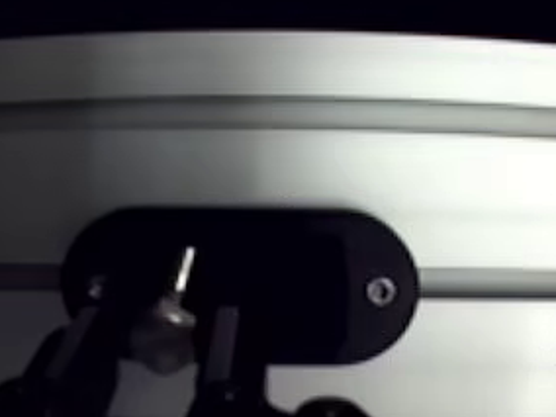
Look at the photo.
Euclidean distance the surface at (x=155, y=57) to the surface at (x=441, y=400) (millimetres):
136
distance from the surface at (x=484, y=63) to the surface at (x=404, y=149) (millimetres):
35
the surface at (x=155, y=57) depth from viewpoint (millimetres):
216
